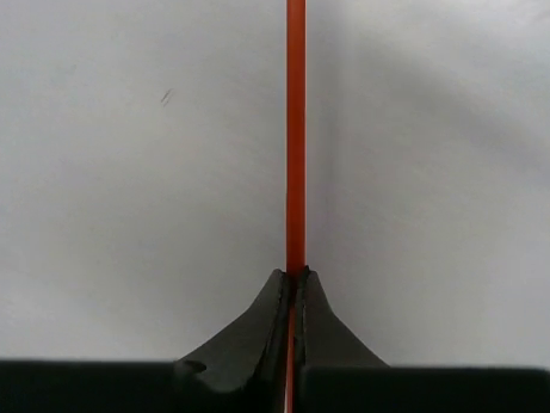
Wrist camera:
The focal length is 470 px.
Q: depth of the surface at (x=458, y=343)
A rough figure will do. Tell me briefly.
A: 21 centimeters.
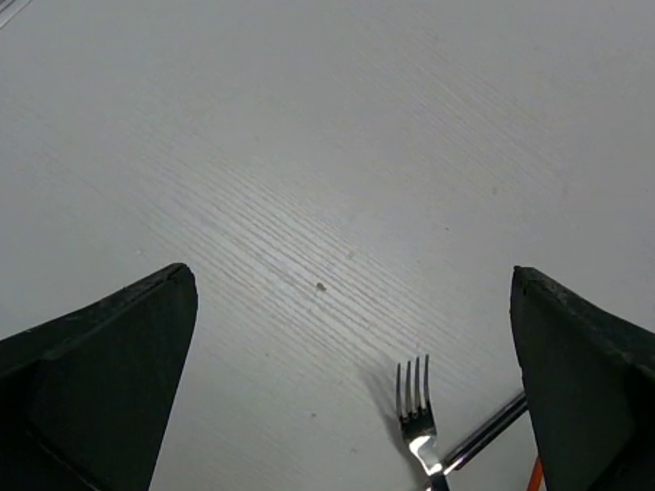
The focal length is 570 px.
Q: depth of the surface at (x=385, y=241)
A rough figure will do. Tell me briefly.
A: 39 centimeters.
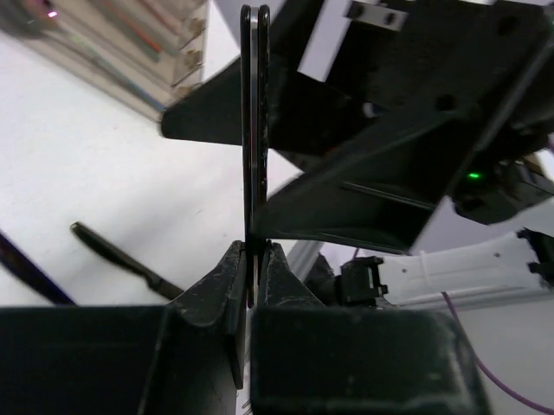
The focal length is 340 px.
Q: depth of the surface at (x=195, y=196)
A rough figure will do. Tell me briefly.
A: 48 centimeters.
